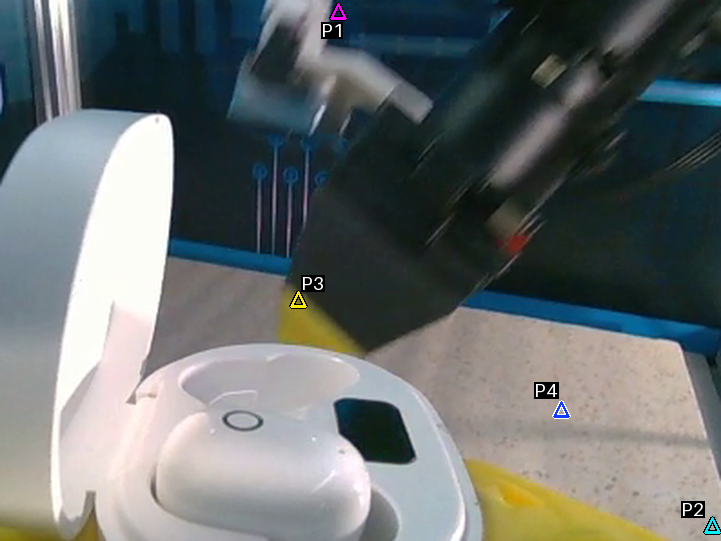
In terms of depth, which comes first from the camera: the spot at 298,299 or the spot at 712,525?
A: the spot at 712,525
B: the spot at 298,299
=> B: the spot at 298,299
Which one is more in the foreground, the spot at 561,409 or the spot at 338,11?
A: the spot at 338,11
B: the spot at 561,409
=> B: the spot at 561,409
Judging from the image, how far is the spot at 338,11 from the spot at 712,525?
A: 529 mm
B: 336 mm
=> A: 529 mm
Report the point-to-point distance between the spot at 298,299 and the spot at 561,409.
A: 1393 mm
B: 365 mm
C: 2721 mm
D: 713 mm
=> B: 365 mm
